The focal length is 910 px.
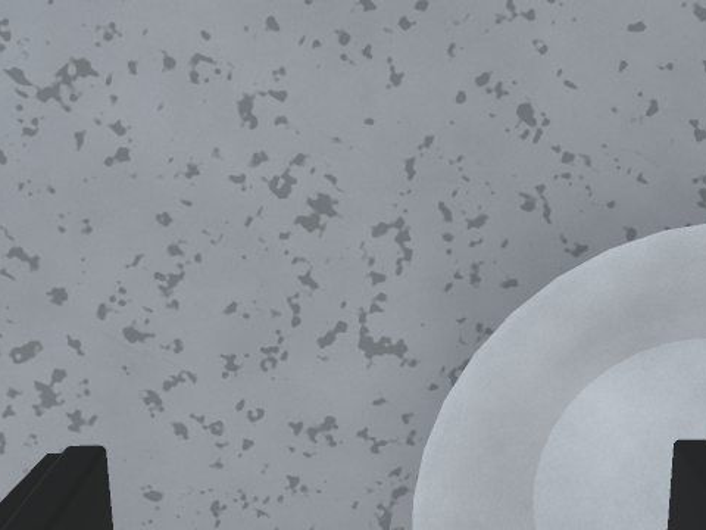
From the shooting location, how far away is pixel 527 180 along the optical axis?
9.90 inches

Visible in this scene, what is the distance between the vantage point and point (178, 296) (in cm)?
25.8

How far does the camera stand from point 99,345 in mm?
261

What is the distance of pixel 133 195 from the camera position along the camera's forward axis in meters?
0.25

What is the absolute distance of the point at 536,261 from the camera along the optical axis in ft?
0.84

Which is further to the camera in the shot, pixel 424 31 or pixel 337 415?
pixel 337 415

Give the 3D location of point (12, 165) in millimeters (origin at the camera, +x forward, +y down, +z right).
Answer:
(250, -27, -92)

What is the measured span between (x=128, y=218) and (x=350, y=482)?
100 millimetres

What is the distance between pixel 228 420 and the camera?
0.875 feet

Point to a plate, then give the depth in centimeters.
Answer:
[662,376], 26.0 centimeters

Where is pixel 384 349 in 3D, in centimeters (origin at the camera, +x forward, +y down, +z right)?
(26.2, 2.4, 0.9)

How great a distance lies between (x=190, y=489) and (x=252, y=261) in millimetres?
72

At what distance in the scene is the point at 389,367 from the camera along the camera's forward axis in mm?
263

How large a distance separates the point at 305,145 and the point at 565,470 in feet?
0.40

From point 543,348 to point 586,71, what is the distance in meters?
0.08

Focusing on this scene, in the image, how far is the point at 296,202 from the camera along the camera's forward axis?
0.828 ft

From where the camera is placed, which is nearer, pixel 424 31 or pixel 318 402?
pixel 424 31
